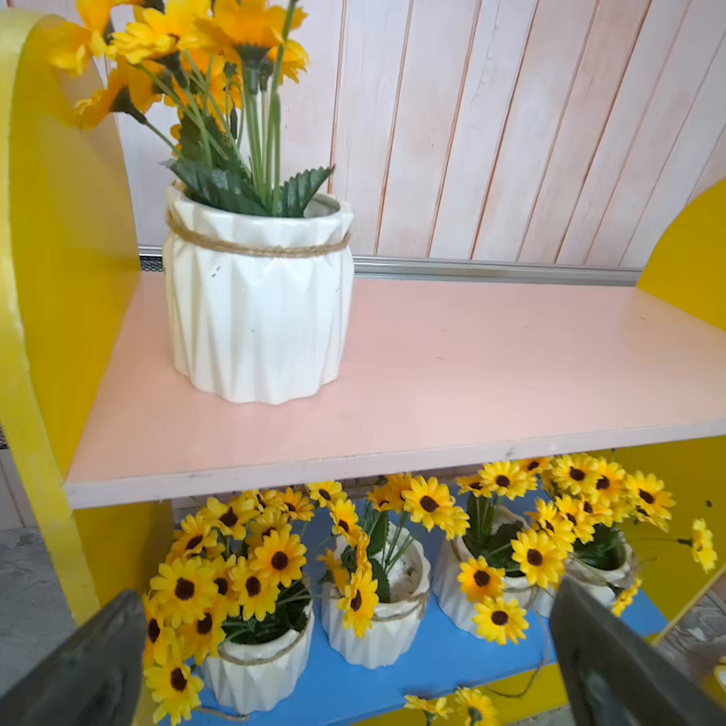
Sideways and up-down adjustment to point the claw at the blue board near column 439, row 669 in meters? Format: JSON Count left and up as positive. Answer: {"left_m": -0.080, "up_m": -0.293}
How far forward until the jaws are level with the blue board near column 439, row 669 in meters? Format: JSON Answer: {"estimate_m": 0.146}
